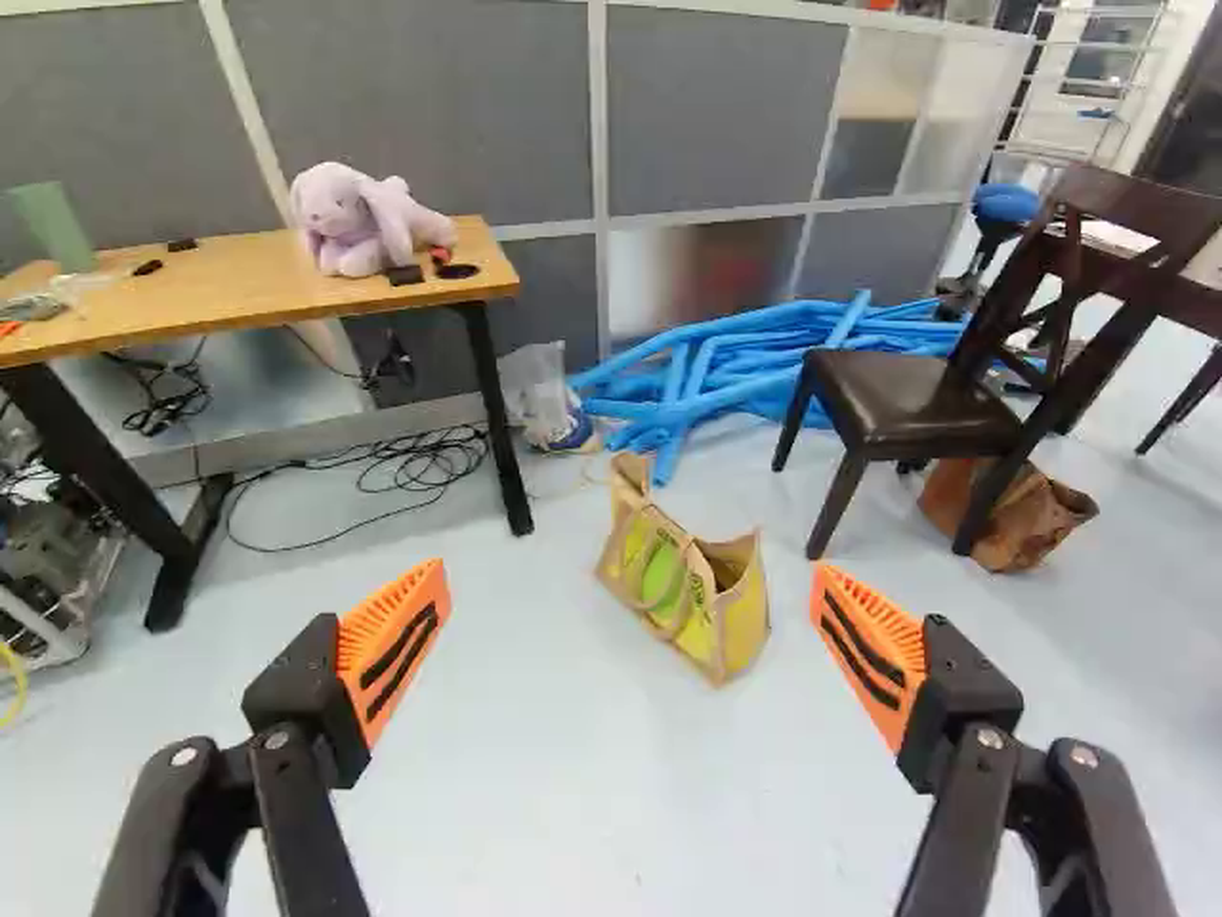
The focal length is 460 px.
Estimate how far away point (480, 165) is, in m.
1.22
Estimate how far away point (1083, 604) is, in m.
1.17
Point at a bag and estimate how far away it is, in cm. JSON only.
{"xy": [646, 564], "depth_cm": 108.4}
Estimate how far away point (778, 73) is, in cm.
135.8
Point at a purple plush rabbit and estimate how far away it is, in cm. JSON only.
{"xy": [363, 224], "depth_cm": 84.6}
